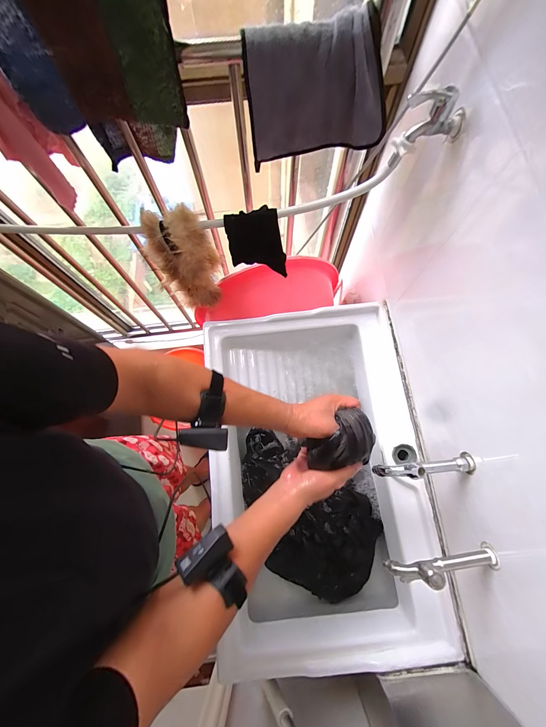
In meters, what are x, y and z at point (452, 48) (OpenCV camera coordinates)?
(0.293, -0.507, 0.478)

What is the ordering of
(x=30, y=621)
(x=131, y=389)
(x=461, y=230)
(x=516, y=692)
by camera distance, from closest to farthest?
1. (x=30, y=621)
2. (x=131, y=389)
3. (x=516, y=692)
4. (x=461, y=230)

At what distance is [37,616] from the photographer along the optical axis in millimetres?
200

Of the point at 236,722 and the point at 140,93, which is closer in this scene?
the point at 140,93

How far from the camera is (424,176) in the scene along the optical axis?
2.397 ft

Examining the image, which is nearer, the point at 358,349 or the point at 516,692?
the point at 516,692

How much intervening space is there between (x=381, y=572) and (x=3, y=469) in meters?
0.88

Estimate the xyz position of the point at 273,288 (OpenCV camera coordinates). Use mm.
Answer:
(3, -227, 883)

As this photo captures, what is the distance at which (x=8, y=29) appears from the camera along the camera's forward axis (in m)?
0.42

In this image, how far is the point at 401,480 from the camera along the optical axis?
62.9 centimetres

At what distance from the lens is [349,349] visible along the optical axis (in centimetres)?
81.2

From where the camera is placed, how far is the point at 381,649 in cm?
54.1

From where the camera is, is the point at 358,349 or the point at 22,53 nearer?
the point at 22,53

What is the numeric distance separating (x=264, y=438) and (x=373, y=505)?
1.117 ft

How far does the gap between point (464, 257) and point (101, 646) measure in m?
1.05

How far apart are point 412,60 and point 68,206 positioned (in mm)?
813

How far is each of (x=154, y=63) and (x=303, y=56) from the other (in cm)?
24.1

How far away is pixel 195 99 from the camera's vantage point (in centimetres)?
60.6

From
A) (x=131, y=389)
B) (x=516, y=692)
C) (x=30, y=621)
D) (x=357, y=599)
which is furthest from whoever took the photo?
(x=357, y=599)

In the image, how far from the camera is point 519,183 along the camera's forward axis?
64.7 centimetres

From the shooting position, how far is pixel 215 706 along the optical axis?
2.465ft

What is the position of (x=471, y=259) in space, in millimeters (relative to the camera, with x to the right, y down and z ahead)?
(552, -283, 778)

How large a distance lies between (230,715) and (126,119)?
150.4 centimetres
